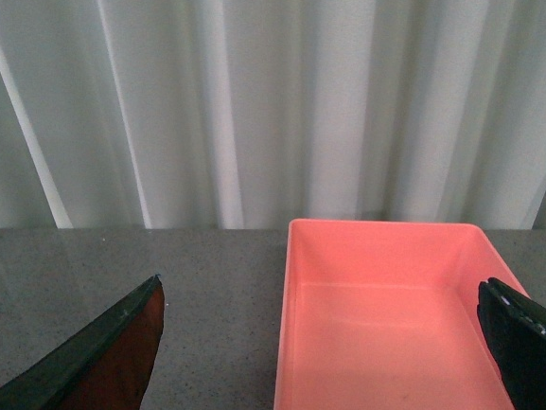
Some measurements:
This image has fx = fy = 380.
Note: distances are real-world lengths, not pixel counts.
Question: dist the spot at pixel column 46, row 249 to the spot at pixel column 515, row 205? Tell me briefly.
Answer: Best guess: 0.784 metres.

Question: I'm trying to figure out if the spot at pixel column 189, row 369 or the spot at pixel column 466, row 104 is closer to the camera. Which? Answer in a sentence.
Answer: The nearer one is the spot at pixel column 189, row 369.

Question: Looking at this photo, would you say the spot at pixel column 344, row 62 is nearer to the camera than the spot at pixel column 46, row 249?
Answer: yes

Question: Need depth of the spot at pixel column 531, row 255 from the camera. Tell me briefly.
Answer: That's 0.589 metres.

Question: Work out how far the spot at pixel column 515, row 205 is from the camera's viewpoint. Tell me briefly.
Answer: About 0.618 metres from the camera.

